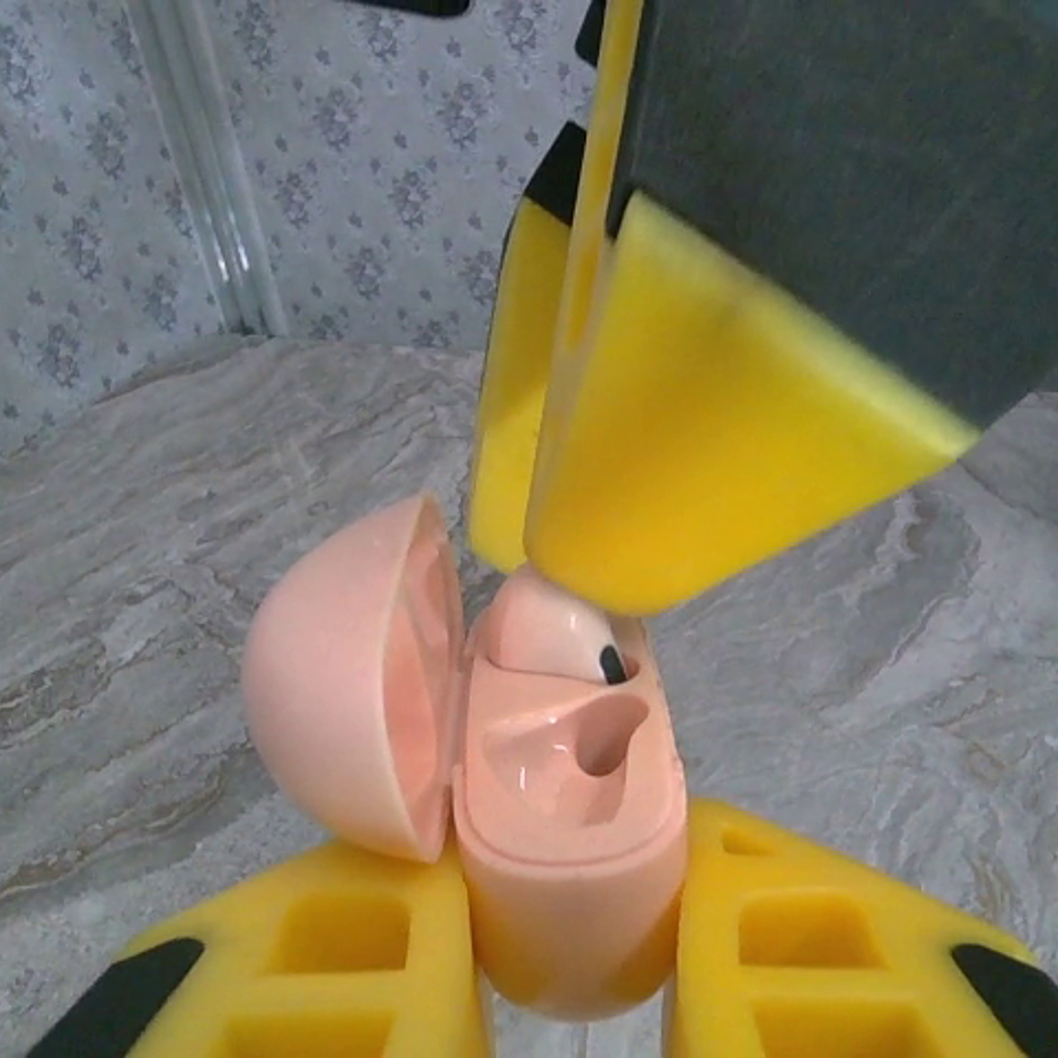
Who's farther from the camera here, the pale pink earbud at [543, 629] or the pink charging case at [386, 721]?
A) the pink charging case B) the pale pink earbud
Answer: B)
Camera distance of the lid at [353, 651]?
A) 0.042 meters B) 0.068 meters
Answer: B)
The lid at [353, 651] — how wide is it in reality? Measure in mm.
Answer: 19 millimeters.
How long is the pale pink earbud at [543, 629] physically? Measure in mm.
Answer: 13 millimeters.
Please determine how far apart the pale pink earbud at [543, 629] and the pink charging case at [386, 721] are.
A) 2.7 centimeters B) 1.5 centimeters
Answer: A)
